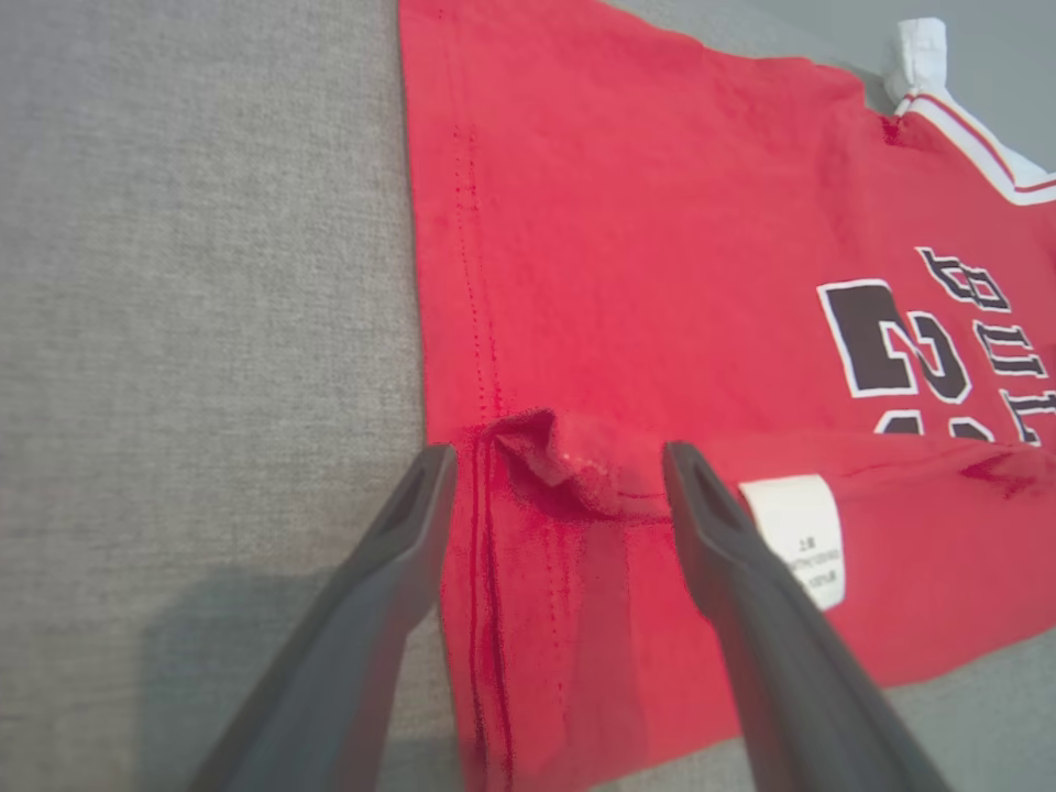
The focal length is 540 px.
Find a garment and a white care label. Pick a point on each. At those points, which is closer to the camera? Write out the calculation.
Garment: at (758, 271), depth ~ 17.9 cm
White care label: at (792, 502), depth ~ 12.2 cm
Comparison: 12.2 < 17.9
Closer to the camera: white care label
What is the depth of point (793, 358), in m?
0.170
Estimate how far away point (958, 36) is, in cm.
61.1
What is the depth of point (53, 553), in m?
0.083
